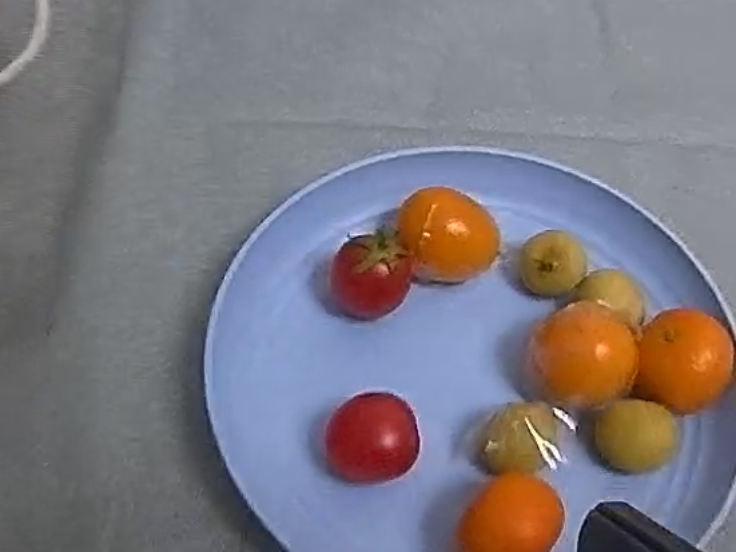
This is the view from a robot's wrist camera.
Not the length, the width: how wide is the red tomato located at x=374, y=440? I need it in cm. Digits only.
3.0
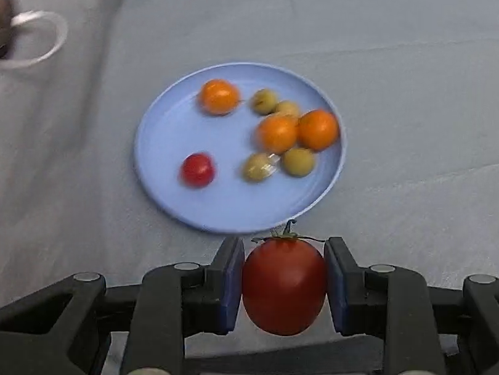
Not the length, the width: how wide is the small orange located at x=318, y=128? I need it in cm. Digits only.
3.7
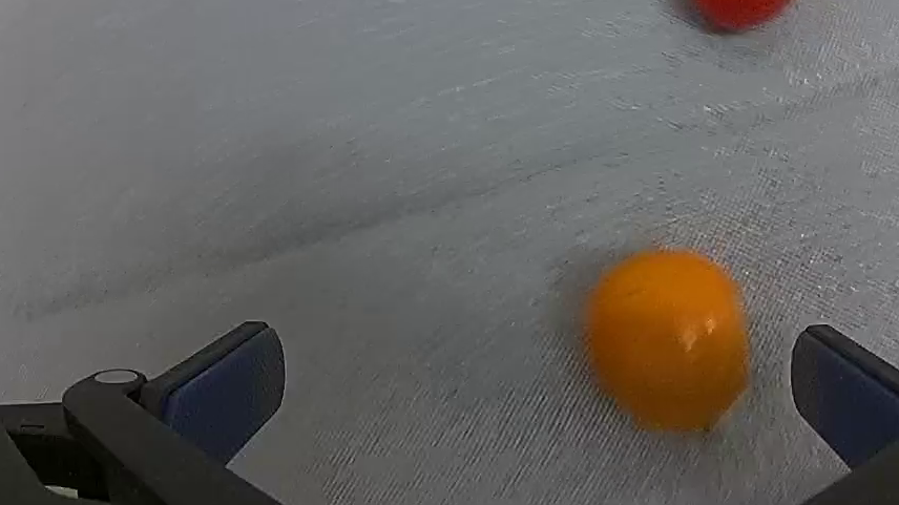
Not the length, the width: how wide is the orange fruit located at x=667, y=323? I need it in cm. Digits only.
3.4
